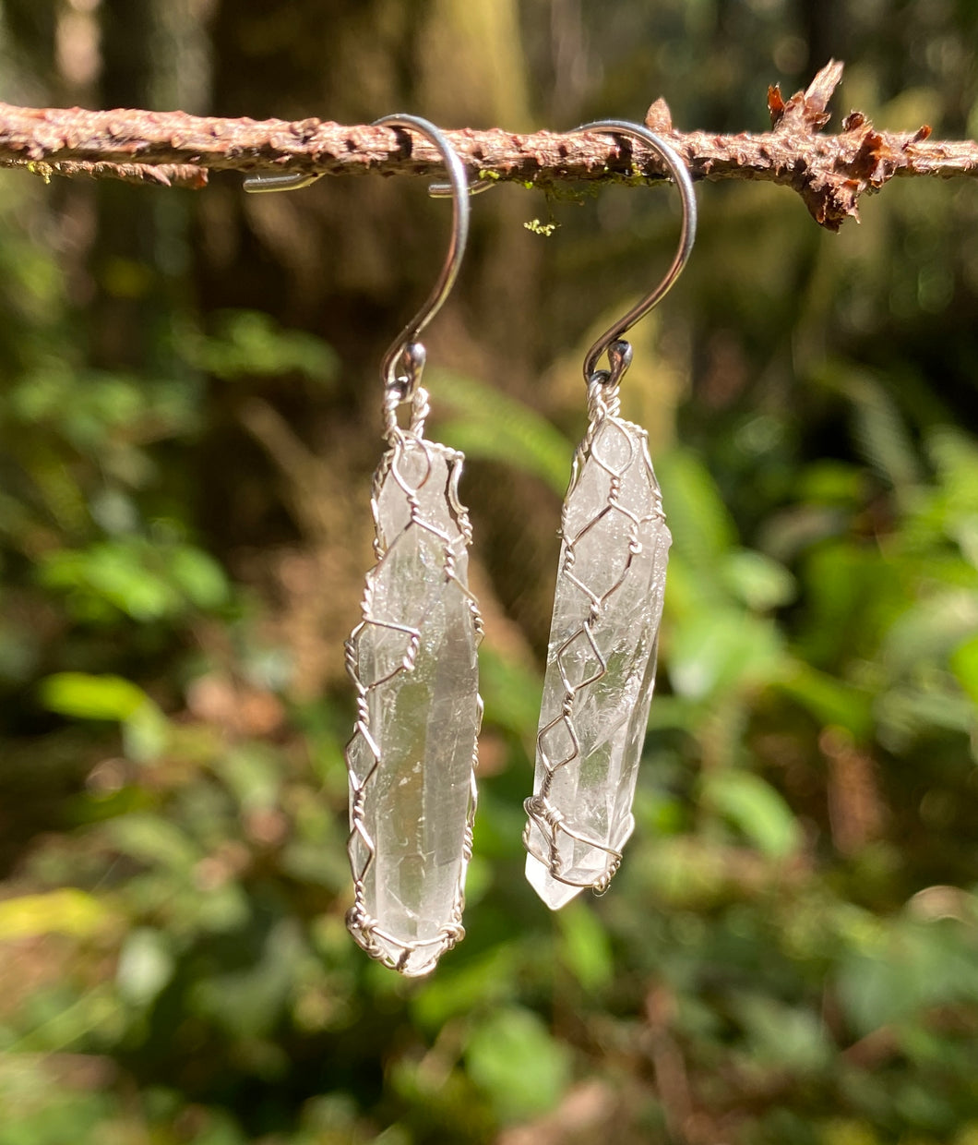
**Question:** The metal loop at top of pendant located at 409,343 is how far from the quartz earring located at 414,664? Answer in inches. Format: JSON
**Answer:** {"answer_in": 0.9}

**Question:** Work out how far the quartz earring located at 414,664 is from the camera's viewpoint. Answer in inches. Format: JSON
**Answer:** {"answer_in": 3.3}

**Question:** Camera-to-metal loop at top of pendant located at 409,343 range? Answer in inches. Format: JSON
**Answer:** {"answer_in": 3.1}

